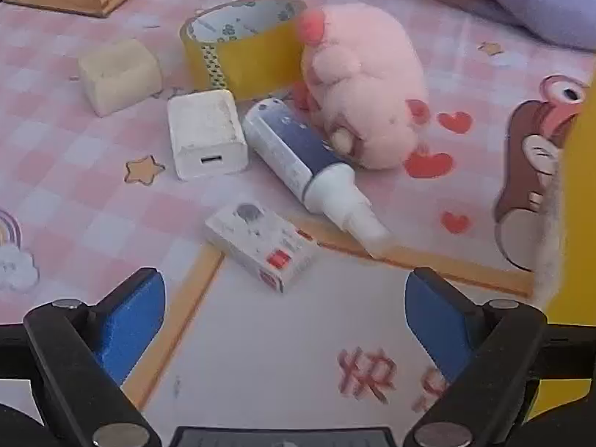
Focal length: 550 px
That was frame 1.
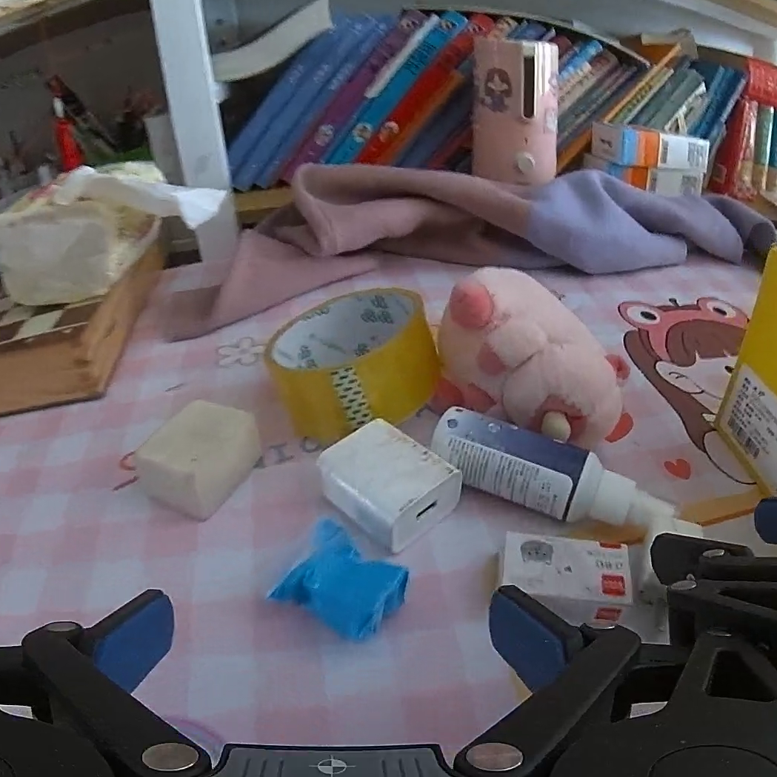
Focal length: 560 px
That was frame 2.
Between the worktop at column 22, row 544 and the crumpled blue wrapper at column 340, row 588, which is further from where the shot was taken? The worktop
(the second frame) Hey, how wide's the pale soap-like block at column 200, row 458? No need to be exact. 6 centimetres
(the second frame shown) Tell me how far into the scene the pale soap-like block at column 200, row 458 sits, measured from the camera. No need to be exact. 25 centimetres
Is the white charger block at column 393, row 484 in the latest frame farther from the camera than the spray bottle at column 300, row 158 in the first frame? No
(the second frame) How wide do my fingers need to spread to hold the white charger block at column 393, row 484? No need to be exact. 6 centimetres
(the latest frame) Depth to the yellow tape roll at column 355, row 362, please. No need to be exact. 26 centimetres
